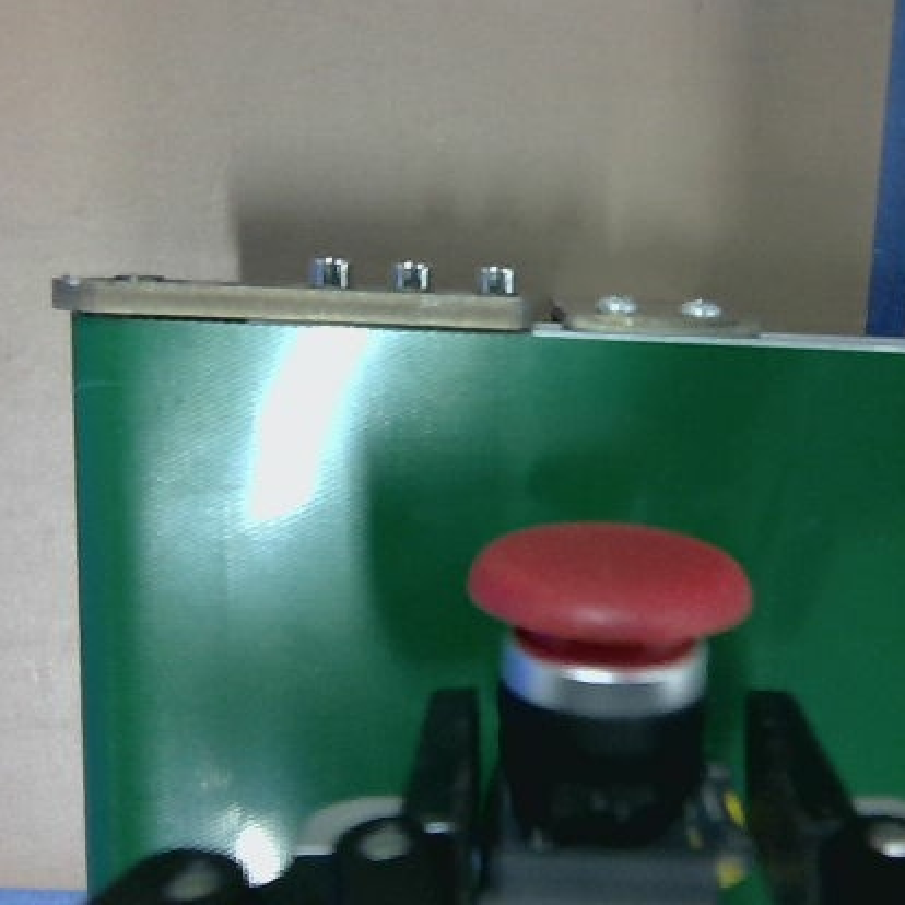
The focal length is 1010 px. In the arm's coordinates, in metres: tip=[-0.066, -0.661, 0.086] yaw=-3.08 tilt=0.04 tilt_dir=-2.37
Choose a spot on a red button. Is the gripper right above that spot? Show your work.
Red button: at (608, 610)
Where the gripper would land: (626, 748)
Error right in the picture: about -0.004 m
Error up in the picture: about 0.028 m
Picture right, in the arm's axes = (cos(yaw), sin(yaw)) = (cos(-3.08), sin(-3.08)) = (-0.998, -0.062)
Picture up, in the arm's axes = (-sin(yaw), cos(yaw)) = (0.062, -0.998)
Move = error right * picture right + error up * picture up = -0.004 * (-0.998, -0.062) + 0.028 * (0.062, -0.998) = (0.006, -0.028) m
Target = tip + move = (-0.066, -0.661) + (0.006, -0.028) = (-0.060, -0.689) m
Distance to move = sqrt(0.006^2 + (-0.028)^2) = 0.029 m
Lined up (within 0.02 m)? 0.029 >= 0.02, so no
